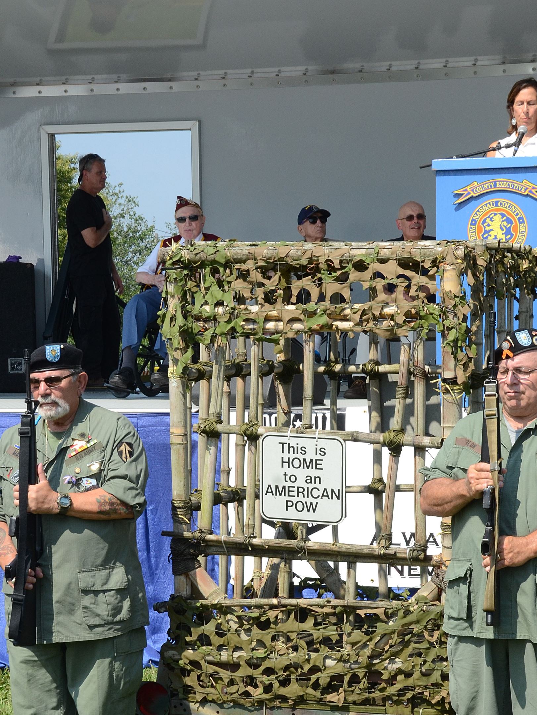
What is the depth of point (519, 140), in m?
5.28
